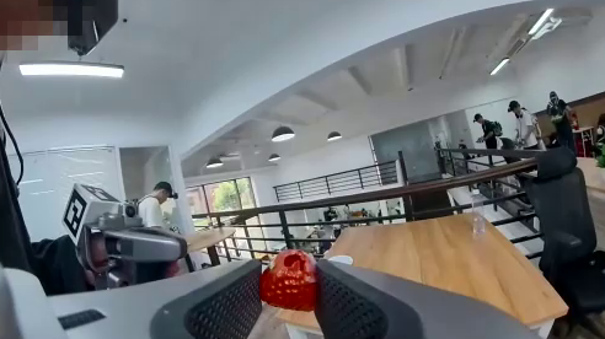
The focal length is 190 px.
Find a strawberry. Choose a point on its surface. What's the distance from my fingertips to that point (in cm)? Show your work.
Where the fingertips would meet: at (278, 271), depth ≈ 10.7 cm
Strawberry: at (290, 280), depth ≈ 7.6 cm
Forward = object depth - fingertip depth = 7.6 - 10.7 = -3.1 cm
Right of the fingertips ≈ 0.7 cm
Down from the fingertips ≈ -1.1 cm
Distance = sqrt(forward^2 + right^2 + down^2) = sqrt((-3.1)^2 + 0.7^2 + (-1.1)^2) = 3.4 cm
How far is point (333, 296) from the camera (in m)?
0.06
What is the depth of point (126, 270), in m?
0.19
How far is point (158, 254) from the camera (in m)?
0.19
